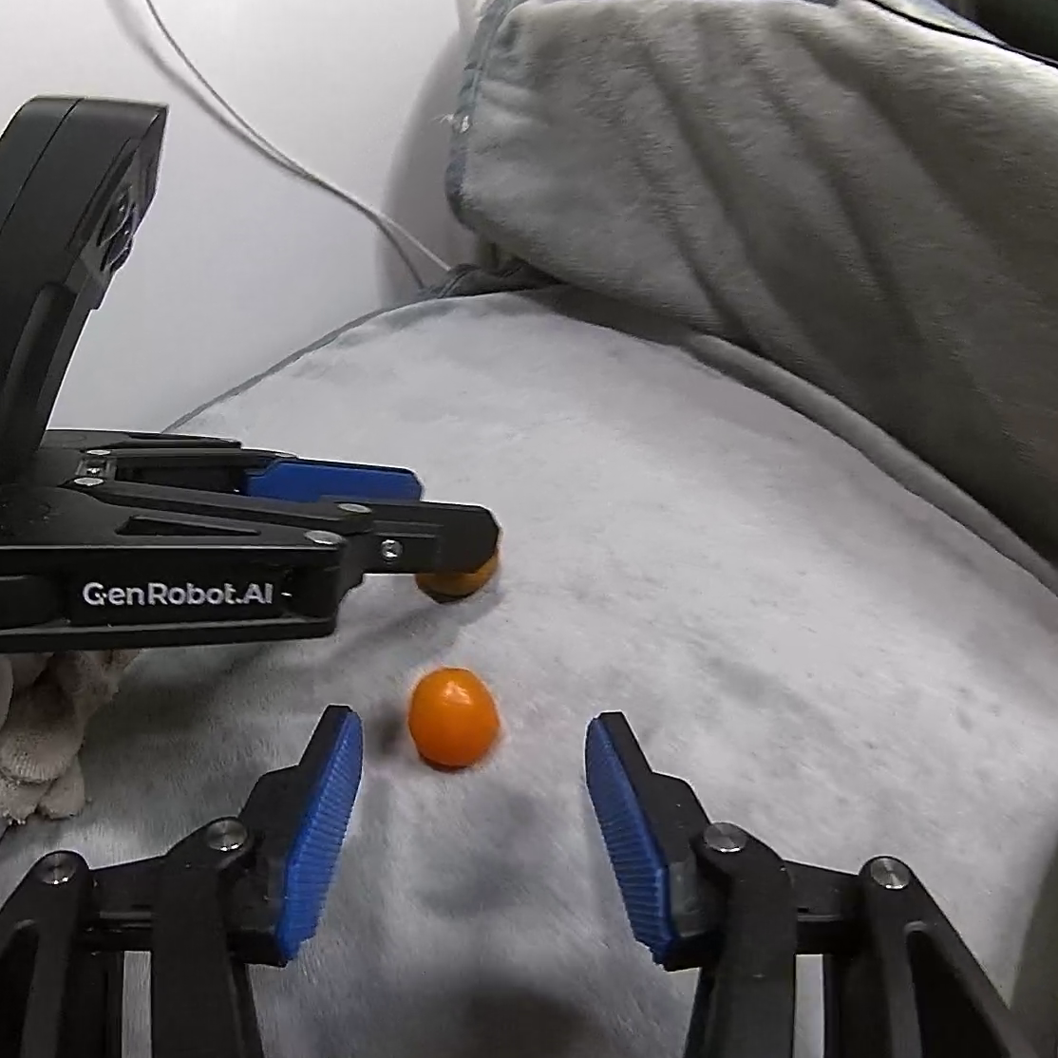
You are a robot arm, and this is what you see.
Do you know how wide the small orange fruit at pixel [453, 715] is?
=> 0.9 inches
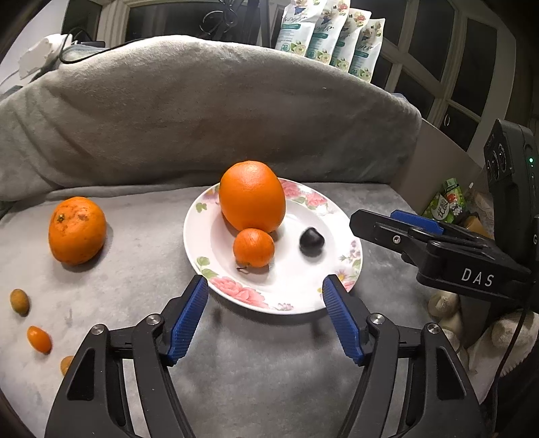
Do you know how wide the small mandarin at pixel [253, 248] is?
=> 1.4 inches
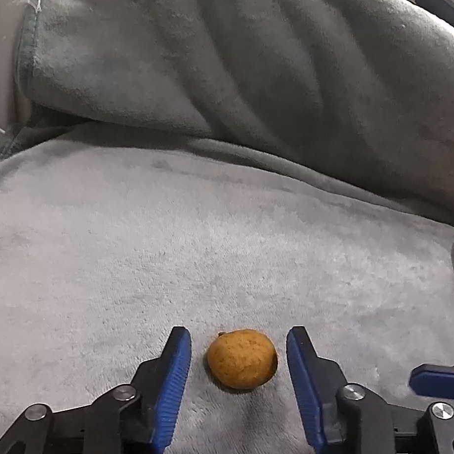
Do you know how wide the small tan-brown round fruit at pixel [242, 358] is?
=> 1.2 inches
